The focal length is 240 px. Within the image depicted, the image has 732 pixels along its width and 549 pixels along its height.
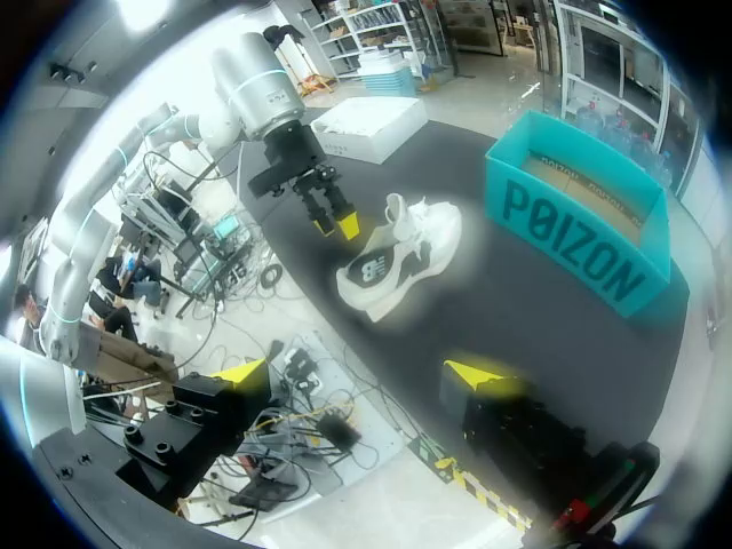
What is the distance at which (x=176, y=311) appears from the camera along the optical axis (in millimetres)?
2098

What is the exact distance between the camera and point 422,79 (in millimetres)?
2522

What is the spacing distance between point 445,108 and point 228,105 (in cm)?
275.0

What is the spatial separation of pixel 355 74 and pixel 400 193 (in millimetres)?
4692

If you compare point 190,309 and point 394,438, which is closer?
point 394,438

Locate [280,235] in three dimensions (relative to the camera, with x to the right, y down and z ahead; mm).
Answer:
(-226, -123, 673)

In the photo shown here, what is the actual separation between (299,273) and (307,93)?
17.352 feet

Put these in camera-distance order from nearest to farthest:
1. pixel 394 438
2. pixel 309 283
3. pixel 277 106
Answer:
1. pixel 277 106
2. pixel 309 283
3. pixel 394 438

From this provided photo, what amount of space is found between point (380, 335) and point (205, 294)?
2.07 m

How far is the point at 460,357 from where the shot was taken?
1.184ft

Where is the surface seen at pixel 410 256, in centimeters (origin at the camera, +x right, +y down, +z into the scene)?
(8.6, -3.4, 39.4)

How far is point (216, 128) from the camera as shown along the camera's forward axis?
27.0 cm

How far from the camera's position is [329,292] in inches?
20.34

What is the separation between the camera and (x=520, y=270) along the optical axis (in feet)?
1.25

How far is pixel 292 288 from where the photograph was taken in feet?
5.21

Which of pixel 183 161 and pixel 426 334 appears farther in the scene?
pixel 183 161

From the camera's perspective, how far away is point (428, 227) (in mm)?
416

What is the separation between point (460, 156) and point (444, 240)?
34.0 centimetres

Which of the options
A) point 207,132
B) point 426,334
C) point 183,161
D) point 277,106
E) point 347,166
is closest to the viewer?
point 277,106

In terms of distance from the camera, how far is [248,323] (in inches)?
62.81

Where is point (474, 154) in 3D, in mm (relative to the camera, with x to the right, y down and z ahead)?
(324, -342, 557)

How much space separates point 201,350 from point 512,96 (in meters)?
4.31

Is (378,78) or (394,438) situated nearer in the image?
(394,438)
